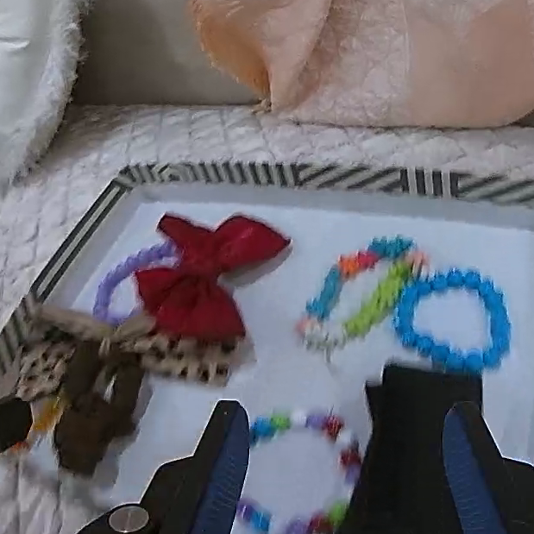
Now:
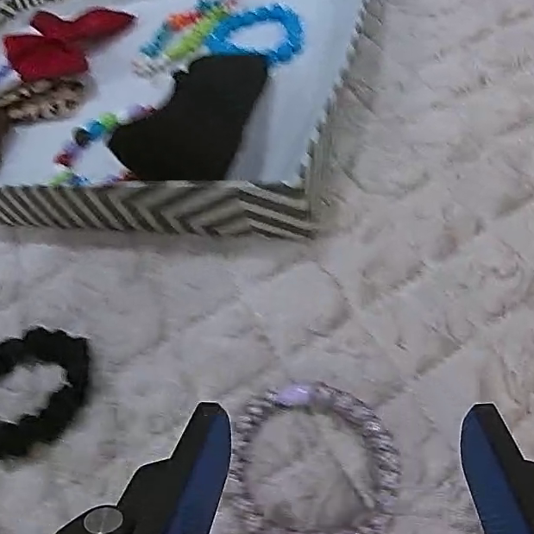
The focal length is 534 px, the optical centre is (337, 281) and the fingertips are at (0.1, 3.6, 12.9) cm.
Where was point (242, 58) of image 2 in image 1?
[450, 377]
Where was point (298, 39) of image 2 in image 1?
[505, 332]
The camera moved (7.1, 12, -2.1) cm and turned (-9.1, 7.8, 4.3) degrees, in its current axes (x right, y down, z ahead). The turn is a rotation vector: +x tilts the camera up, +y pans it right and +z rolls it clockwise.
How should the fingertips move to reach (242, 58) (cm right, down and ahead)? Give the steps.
Same point in image 1: (450, 377)
Lens distortion: too large to triangulate
Depth by eye ≈ 24.9 cm
Right of the camera ≈ -4.7 cm
Down from the camera ≈ -11.3 cm
From the fingertips = (right, down, depth) - fingertips = (-4.7, -11.3, 24.9) - (0.1, 3.6, 12.9) = (-4.8, -14.9, 12.0) cm
Is that point where the fingertips would close? no
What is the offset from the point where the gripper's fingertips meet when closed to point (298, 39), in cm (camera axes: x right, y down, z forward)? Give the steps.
Same point in image 1: (505, 332)
Lens distortion: too large to triangulate
Depth by eye ≈ 28.5 cm
Right of the camera ≈ -2.2 cm
Down from the camera ≈ -14.0 cm
From the fingertips = (right, down, depth) - fingertips = (-2.2, -14.0, 28.5) - (0.1, 3.6, 12.9) = (-2.3, -17.6, 15.6) cm
Is that point where the fingertips would close? no
